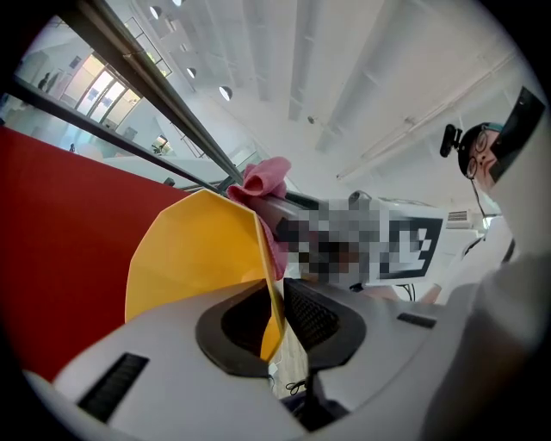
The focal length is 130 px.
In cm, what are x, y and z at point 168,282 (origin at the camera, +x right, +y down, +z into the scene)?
(-11.6, 7.1, 10.9)

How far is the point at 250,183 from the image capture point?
0.11 m

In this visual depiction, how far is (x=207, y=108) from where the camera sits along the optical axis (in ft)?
12.23

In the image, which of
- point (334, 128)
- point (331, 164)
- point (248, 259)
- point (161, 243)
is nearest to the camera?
point (161, 243)

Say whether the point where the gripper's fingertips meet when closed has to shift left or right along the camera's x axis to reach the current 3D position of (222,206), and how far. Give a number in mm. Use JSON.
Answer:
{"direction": "left", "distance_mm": 57}

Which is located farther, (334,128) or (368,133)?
(334,128)

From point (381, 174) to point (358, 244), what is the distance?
251.6 centimetres

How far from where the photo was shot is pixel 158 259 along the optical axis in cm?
10.5

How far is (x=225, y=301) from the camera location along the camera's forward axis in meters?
0.05

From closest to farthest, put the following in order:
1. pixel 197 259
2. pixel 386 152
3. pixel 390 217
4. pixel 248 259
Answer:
1. pixel 390 217
2. pixel 197 259
3. pixel 248 259
4. pixel 386 152

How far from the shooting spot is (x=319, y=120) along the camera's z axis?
6.020ft

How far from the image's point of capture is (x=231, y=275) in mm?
158

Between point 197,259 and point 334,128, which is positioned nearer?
point 197,259

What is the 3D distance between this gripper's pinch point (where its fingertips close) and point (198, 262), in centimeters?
10.0

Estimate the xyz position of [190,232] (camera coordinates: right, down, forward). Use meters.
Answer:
(-0.090, 0.017, 0.124)

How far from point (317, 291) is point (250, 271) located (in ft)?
0.40

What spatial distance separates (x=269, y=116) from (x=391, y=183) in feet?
9.94

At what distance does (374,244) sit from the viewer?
0.271ft

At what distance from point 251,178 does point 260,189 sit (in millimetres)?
12

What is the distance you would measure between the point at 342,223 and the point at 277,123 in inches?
137.10

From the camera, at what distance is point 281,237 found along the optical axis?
0.11 m

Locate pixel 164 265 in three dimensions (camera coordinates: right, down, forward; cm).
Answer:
(-11.8, 5.2, 10.9)

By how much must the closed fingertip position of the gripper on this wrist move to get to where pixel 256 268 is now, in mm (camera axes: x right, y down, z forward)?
(-33, 14, 53)

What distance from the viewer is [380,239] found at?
81 millimetres

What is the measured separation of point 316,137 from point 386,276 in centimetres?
280.0

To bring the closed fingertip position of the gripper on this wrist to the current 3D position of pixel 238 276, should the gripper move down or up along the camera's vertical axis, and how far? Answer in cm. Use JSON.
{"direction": "down", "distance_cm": 2.7}

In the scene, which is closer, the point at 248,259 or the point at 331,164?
the point at 248,259
